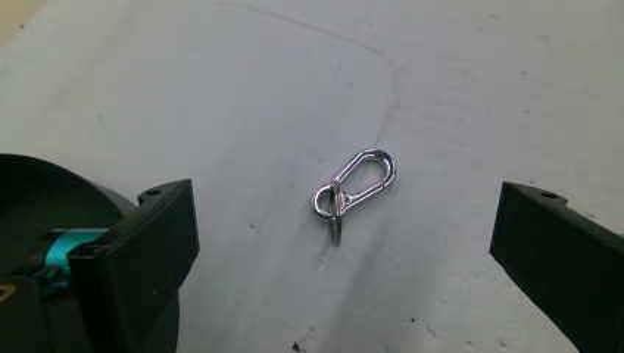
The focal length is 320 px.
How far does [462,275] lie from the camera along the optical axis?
0.481 ft

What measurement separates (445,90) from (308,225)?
0.111 m

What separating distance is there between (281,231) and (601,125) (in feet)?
0.595

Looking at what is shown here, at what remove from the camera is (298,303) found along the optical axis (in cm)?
14.4

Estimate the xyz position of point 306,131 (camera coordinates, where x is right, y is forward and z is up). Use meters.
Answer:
(-0.003, 0.175, 0.025)

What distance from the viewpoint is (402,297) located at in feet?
0.472

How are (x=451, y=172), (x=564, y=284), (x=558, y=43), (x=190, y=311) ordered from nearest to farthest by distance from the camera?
(x=564, y=284), (x=190, y=311), (x=451, y=172), (x=558, y=43)

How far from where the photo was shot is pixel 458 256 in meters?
0.150

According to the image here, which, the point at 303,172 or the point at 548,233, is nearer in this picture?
the point at 548,233

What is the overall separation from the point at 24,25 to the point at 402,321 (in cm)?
28.8

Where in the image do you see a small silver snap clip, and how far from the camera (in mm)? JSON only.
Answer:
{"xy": [353, 193], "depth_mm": 162}

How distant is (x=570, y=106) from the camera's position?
0.177m

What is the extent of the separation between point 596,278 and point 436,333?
90 millimetres

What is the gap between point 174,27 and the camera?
0.670 ft

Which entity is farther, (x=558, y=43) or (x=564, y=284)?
(x=558, y=43)

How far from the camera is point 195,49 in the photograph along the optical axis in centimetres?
19.7

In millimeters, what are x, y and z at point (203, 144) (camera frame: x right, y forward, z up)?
(-59, 174, 17)

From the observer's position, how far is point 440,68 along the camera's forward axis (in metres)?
0.188
